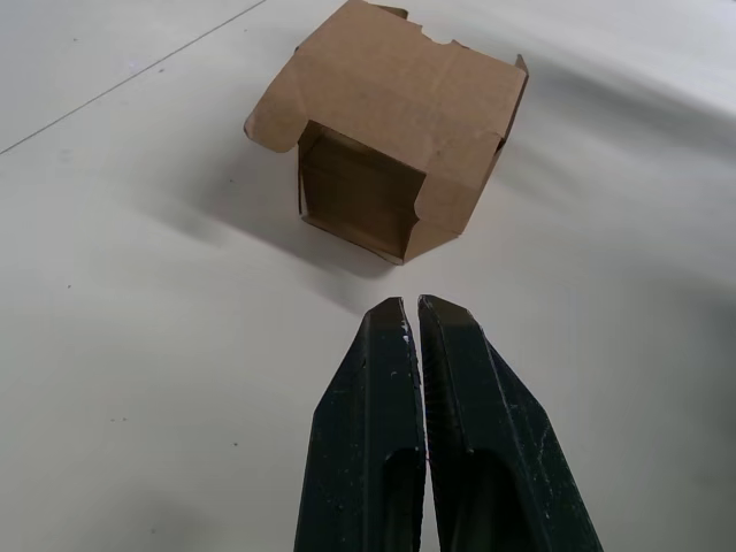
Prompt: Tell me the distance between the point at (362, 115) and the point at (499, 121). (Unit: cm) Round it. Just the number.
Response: 6

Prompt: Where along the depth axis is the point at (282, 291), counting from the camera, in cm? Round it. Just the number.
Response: 19

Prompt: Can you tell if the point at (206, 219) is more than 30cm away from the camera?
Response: no

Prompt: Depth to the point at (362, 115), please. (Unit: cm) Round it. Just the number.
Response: 17

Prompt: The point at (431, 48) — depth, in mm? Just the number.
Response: 193

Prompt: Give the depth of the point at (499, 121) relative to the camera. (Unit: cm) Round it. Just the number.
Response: 18

